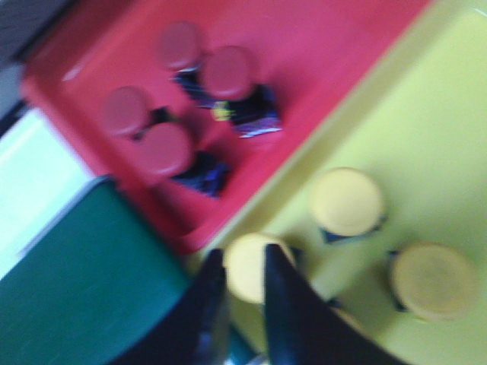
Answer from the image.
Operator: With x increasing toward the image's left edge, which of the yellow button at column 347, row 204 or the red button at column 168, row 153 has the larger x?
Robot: the red button
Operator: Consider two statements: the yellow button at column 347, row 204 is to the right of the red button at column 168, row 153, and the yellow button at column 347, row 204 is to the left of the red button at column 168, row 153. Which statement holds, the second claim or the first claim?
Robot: the first claim
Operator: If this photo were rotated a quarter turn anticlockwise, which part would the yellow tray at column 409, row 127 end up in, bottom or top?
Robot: top
